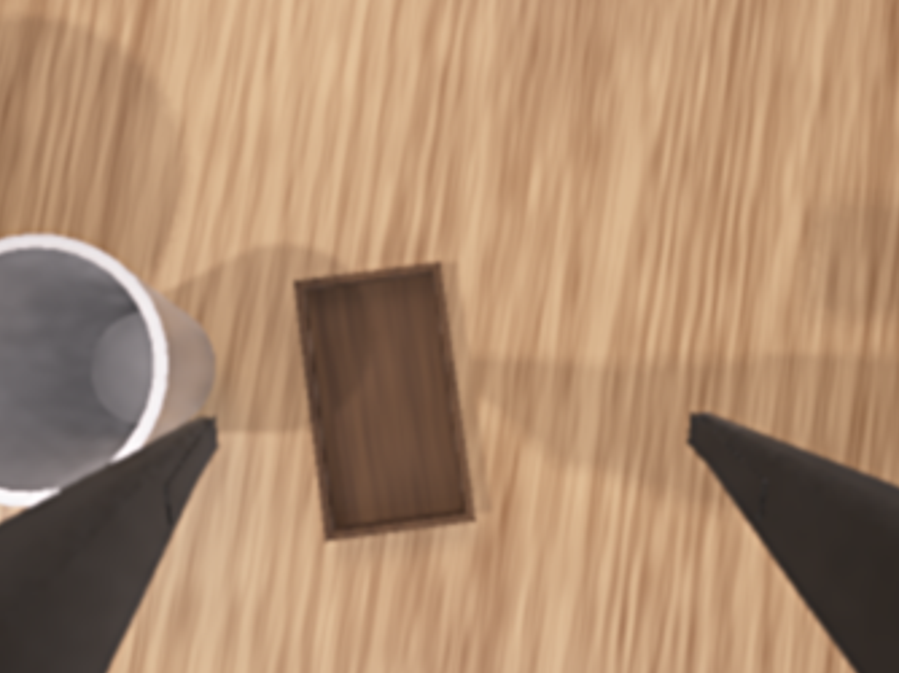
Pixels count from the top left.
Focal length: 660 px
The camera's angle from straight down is 5°.
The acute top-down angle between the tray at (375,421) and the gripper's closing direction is 83°.
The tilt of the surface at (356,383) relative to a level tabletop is 0°.
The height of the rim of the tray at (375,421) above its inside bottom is 0.8 centimetres.
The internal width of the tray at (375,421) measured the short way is 4.9 centimetres.
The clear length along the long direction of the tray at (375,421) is 8.9 centimetres.
